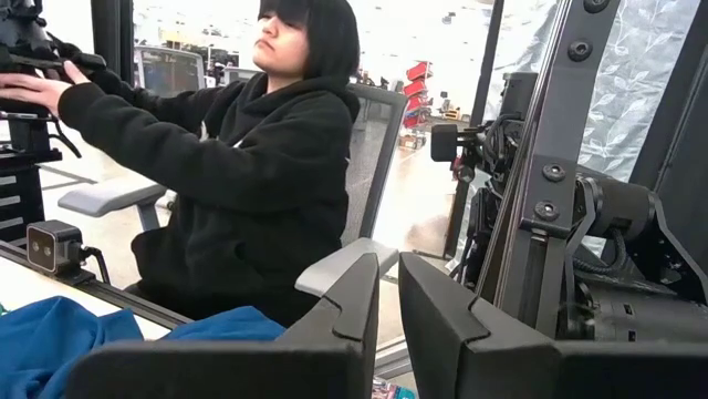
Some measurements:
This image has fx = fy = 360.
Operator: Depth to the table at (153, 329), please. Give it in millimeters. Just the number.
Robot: 321
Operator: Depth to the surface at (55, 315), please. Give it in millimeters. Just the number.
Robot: 253
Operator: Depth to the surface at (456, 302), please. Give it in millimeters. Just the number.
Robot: 72
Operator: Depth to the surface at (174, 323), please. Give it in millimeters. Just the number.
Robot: 334
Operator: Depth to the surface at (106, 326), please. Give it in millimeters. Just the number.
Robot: 269
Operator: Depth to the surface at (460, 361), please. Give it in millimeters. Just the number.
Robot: 60
